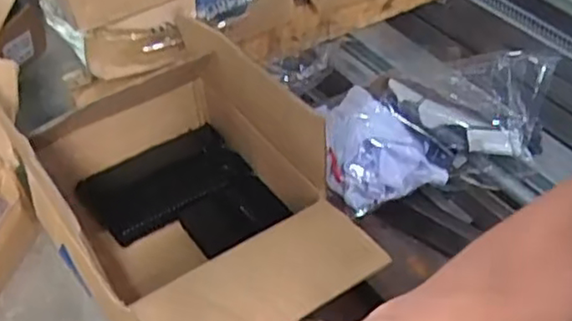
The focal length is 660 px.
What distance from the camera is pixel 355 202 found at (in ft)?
3.04

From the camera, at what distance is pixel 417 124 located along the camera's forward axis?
91.8 centimetres

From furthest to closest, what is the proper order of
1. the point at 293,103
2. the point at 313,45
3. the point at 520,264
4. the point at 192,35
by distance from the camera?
the point at 313,45
the point at 192,35
the point at 293,103
the point at 520,264

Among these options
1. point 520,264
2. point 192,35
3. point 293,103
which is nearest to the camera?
point 520,264

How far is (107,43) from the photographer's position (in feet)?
2.98

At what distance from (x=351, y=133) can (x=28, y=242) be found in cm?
47.8

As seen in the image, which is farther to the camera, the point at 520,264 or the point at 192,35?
the point at 192,35

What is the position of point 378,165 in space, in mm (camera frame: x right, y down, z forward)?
(127, 7, 899)

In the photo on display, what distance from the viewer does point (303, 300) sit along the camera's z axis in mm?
711

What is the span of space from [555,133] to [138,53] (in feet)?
2.08

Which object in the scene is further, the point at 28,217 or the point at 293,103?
the point at 28,217

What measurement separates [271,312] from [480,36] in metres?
0.73

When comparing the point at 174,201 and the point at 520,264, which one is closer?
the point at 520,264

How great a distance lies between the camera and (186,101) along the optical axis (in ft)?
3.35

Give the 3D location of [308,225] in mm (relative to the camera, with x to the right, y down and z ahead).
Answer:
(27, 77, 793)

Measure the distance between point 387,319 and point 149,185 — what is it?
67.2 cm

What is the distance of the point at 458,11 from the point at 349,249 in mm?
660

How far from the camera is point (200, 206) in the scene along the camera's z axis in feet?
3.12

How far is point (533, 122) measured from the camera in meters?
0.93

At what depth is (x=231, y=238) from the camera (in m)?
0.94

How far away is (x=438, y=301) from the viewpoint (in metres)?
0.37

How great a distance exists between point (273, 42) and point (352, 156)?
9.99 inches

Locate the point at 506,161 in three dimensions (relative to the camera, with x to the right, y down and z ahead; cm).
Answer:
(31.6, 0.2, 93.4)
